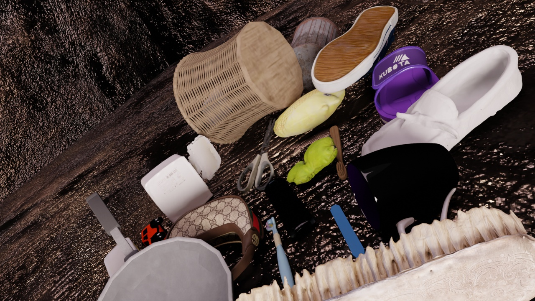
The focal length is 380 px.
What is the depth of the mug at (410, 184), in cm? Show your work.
Edges: (357, 204), (456, 165)
Real span parallel to the image plane ≈ 11.6 cm
Span in the image = √((456 - 357)² + (204 - 165)²) = 106 px
Distance = focal length · real span / span in the image = 380 · 11.6 / 106 = 41.6 cm
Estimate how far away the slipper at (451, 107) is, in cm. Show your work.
Edges: (365, 155), (502, 45)
Real span parallel to the image plane ≈ 22.9 cm
Span in the image = √((502 - 365)² + (155 - 45)²) = 176 px
Distance = focal length · real span / span in the image = 380 · 22.9 / 176 = 49.4 cm
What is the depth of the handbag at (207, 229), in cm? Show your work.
Edges: (179, 218), (250, 262)
Real span parallel to the image plane ≈ 12.1 cm
Span in the image = √((250 - 179)² + (262 - 218)²) = 84 px
Distance = focal length · real span / span in the image = 380 · 12.1 / 84 = 54.7 cm
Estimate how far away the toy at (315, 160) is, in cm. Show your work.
Edges: (287, 181), (333, 142)
Real span parallel to the image plane ≈ 9.6 cm
Span in the image = √((333 - 287)² + (181 - 142)²) = 60 px
Distance = focal length · real span / span in the image = 380 · 9.6 / 60 = 60.8 cm
